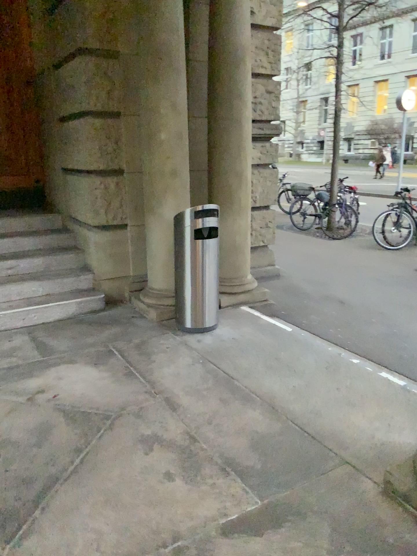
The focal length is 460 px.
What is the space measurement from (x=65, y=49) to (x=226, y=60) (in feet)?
4.84

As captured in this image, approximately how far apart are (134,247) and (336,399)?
238cm

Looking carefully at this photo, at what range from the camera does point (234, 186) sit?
429 cm

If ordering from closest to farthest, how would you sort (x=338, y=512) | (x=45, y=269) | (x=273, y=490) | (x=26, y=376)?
(x=338, y=512), (x=273, y=490), (x=26, y=376), (x=45, y=269)

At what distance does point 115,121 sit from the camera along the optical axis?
13.8 feet

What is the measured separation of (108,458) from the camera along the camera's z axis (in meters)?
2.22

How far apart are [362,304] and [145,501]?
3603 mm

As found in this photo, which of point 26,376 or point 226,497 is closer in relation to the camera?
point 226,497

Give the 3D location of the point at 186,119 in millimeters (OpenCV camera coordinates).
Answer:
(-177, -1299, 3928)

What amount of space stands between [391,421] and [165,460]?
1.24 metres

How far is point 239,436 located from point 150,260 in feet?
6.93

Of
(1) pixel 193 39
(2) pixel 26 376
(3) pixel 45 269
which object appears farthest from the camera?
(3) pixel 45 269

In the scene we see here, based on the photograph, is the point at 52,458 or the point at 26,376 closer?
the point at 52,458

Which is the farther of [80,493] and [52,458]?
[52,458]

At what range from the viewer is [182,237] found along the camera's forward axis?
142 inches

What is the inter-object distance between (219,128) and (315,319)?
202cm

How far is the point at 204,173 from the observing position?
4219 mm

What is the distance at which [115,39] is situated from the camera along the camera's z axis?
402cm

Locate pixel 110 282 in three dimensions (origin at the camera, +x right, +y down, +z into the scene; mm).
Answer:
(-958, 103, 4559)

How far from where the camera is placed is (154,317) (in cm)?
401

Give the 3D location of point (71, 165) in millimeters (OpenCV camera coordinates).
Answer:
(-1261, -991, 4277)

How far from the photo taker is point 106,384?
294cm

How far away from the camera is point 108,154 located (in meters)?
4.28
